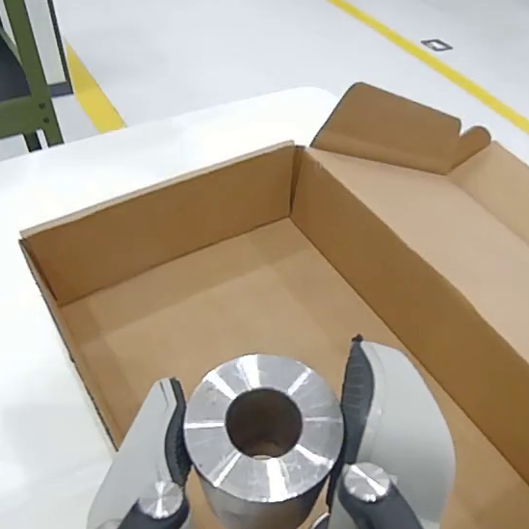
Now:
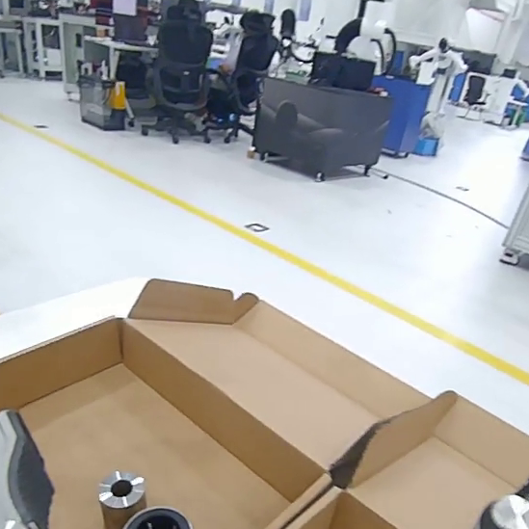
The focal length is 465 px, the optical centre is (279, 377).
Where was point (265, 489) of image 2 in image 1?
[492, 457]
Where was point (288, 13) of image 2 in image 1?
out of view
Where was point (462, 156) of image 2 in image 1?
out of view
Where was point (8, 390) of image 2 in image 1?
[134, 243]
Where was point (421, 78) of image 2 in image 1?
out of view
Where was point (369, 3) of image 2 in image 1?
out of view
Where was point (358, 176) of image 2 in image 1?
out of view
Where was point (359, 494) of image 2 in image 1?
out of view
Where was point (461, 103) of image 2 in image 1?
out of view
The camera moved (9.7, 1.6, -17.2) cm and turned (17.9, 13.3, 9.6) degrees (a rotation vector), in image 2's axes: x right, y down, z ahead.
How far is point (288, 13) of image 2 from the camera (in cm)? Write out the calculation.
In image 1: out of view, so can't triangulate
Estimated depth ≈ 373.6 cm
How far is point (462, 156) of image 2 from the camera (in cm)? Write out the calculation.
In image 1: out of view, so can't triangulate
Estimated depth ≈ 470.5 cm
